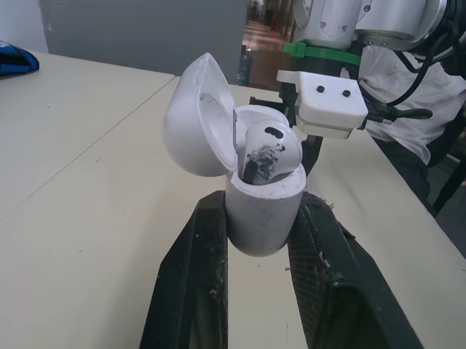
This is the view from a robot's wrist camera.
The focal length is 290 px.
What distance separates the lid from the camera? In m, please. -> 0.061 m
If you measured from the camera, would the white earbud or the white shirt be closer? -> the white earbud
For a two-finger grasp, how wide is the white earbud? In m, please. -> 0.014 m
